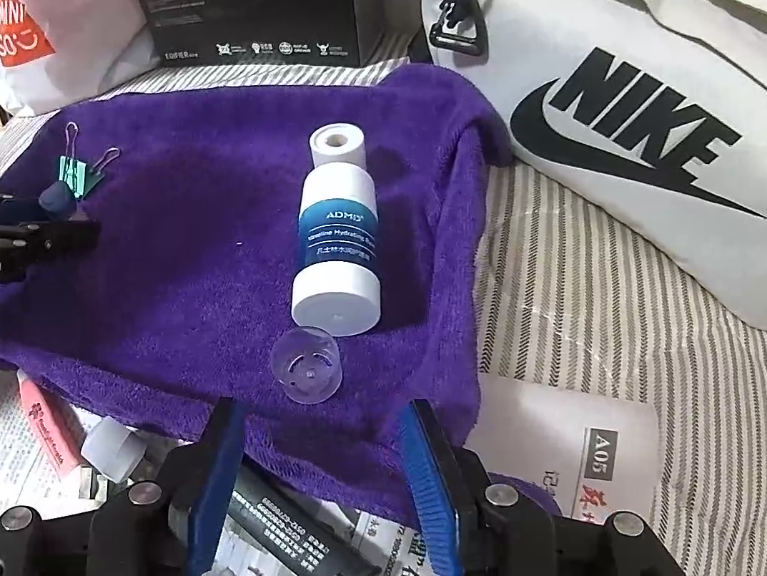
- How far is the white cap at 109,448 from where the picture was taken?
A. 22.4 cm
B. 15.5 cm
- B
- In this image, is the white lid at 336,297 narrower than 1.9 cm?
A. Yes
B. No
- B
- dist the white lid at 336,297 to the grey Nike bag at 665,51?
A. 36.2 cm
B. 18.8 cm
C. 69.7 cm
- B
